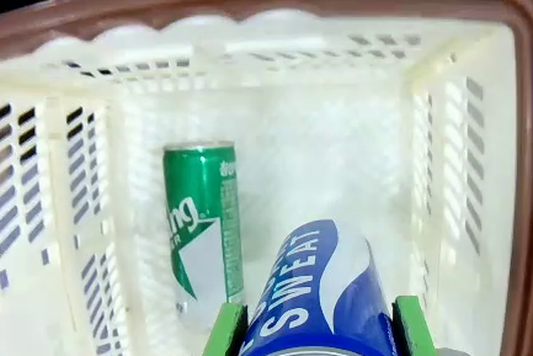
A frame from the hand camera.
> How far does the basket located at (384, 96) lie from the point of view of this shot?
The camera is 32.2cm from the basket located at (384, 96).
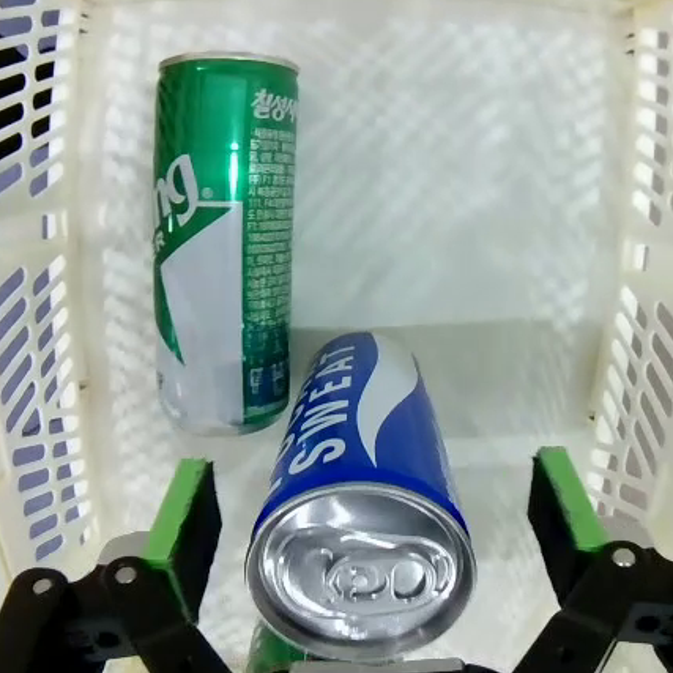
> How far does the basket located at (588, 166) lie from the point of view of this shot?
The camera is 22.4cm from the basket located at (588, 166).
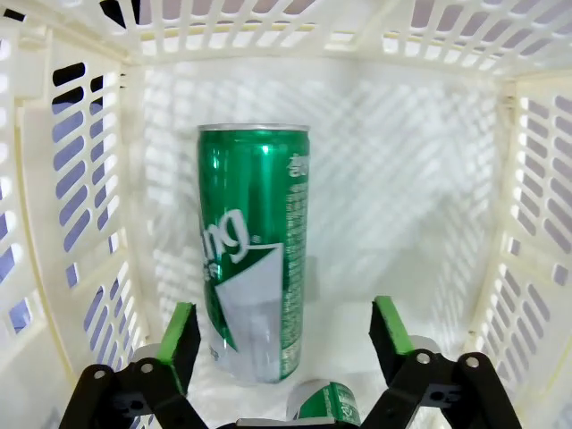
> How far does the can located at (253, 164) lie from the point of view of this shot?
The camera is 12.7cm from the can located at (253, 164).
